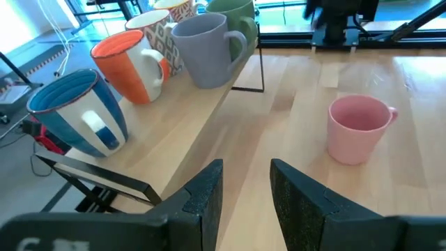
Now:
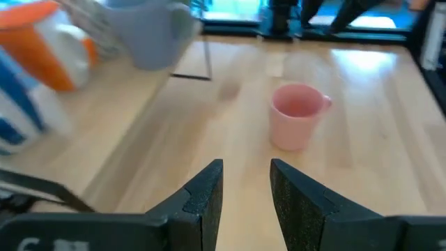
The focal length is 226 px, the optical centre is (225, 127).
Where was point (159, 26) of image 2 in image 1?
[223, 45]
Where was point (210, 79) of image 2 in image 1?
[264, 91]
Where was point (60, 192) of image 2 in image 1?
[147, 191]
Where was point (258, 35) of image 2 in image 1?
[313, 46]
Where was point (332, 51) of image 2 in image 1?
[395, 59]
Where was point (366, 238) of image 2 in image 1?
on the gripper
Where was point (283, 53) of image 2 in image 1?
[339, 63]
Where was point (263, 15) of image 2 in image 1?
[315, 26]
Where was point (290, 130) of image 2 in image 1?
[350, 142]
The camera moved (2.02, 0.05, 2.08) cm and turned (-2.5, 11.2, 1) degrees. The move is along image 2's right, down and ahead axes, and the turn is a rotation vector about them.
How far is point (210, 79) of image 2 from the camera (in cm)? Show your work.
Match in image 1: (264, 91)
Lens distortion: small
Without the rotation = (264, 91) rotated by (2.5, -11.2, -1) degrees = (219, 81)
Disparity in x = 219 - 210 = 9 px, too small to triangulate
Depth by eye ≈ 58.4 cm
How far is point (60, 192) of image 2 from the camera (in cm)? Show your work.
Match in image 1: (147, 191)
Lens distortion: small
Without the rotation = (147, 191) rotated by (2.5, -11.2, -1) degrees = (96, 188)
Disparity in x = 96 - 60 = 36 px
Pixels from centre = 96 - 225 = -129 px
Depth = (focal length × move right - pixels from centre × move ahead) / disparity = (226 × 2.02 - (-129) × 2.08) / 36 = (456.52 - (-268.32)) / 36 = 724.84 / 36 = 20.1 cm
